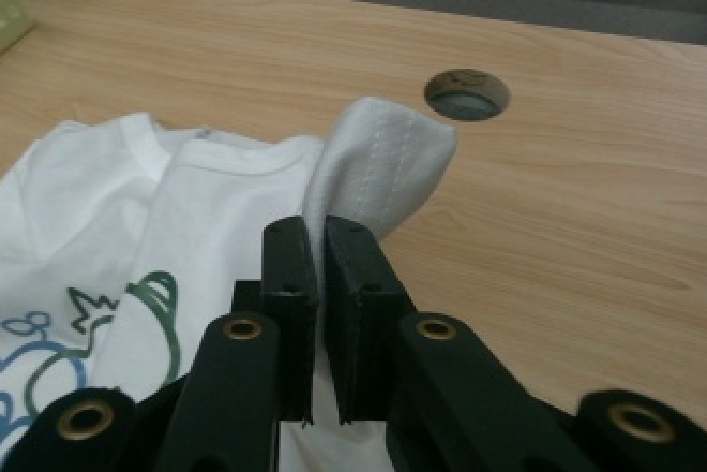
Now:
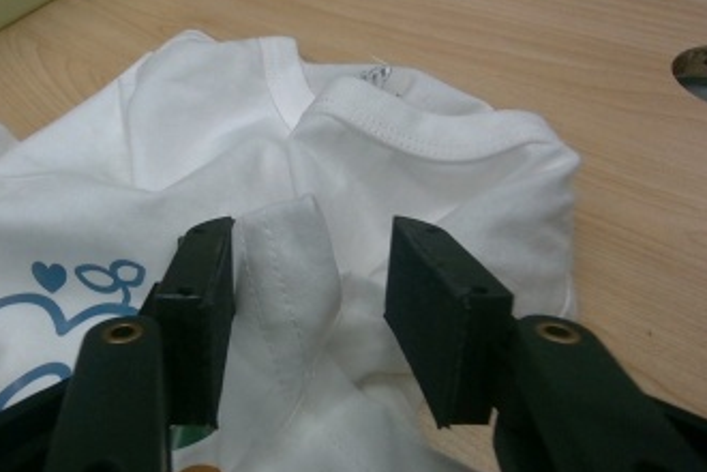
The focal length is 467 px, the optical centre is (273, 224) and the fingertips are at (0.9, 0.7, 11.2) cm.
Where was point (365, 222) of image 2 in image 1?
[204, 248]
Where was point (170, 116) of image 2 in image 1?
[56, 194]
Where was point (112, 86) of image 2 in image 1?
[10, 176]
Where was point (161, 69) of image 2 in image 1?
[44, 159]
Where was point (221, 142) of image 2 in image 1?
[96, 208]
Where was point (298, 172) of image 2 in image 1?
[157, 217]
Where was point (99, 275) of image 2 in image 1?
[20, 324]
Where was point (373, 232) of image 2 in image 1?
[204, 257]
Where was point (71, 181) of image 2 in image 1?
out of view
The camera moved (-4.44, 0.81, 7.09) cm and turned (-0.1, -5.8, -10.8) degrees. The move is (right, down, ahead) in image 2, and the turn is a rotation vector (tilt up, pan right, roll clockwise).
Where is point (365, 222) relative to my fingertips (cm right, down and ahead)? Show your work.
Match in image 1: (204, 248)
Lens distortion: small
With the camera's turn undone = (204, 248) rotated by (0.1, 5.8, 10.8) degrees = (248, 238)
Shift in x = 248 - 365 = -117 px
Pixels from centre = 248 - 273 = -25 px
Depth = (focal length * move right - pixels from centre * move ahead) / shift = (467 * (-4.44) - (-25) * 7.09) / (-117) = (-2073.48 - (-177.25)) / (-117) = -1896.23 / (-117) = 16.2 cm
Right of the camera = (x - centre x) * depth / focal length = (365 - 273) * 16.2 / 467 = 3.2 cm
Down from the camera = (y - centre y) * depth / focal length = (222 - 224) * 16.2 / 467 = -0.1 cm
From the fingertips = (right, down, depth) - fingertips = (3.2, -0.1, 16.2) - (0.9, 0.7, 11.2) = (2.3, -0.8, 5.0) cm
Between the fingers? no
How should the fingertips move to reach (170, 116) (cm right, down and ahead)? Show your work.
Match in image 1: (56, 194)
Lens distortion: small
With the camera's turn undone = (56, 194) rotated by (0.1, 5.8, 10.8) degrees = (120, 160)
Shift in x = 120 - 170 = -50 px
Pixels from centre = 120 - 273 = -153 px
Depth = (focal length * move right - pixels from centre * move ahead) / shift = (467 * (-4.44) - (-153) * 7.09) / (-50) = (-2073.48 - (-1084.77)) / (-50) = -988.71 / (-50) = 19.8 cm
Right of the camera = (x - centre x) * depth / focal length = (170 - 273) * 19.8 / 467 = -4.4 cm
Down from the camera = (y - centre y) * depth / focal length = (116 - 224) * 19.8 / 467 = -4.6 cm
From the fingertips = (right, down, depth) - fingertips = (-4.4, -4.6, 19.8) - (0.9, 0.7, 11.2) = (-5.3, -5.3, 8.6) cm
Between the fingers? no
